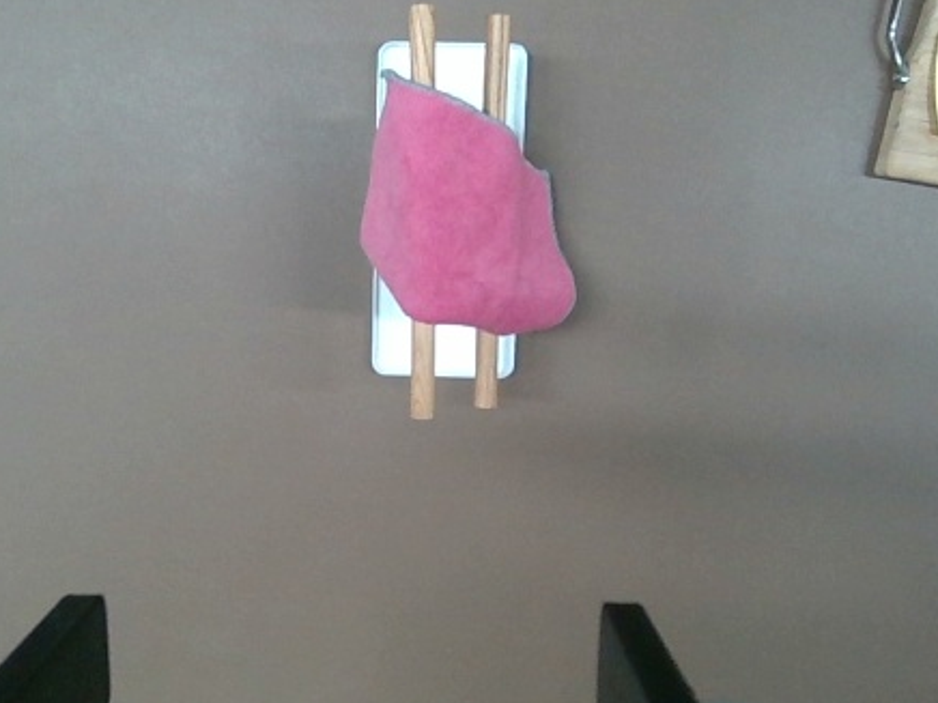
Q1. At which pixel can you see the cloth, and how far away, in mm?
A1. <465, 228>, 485 millimeters

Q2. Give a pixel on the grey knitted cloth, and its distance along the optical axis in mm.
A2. not in frame

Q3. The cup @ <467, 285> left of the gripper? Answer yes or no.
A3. not in the image

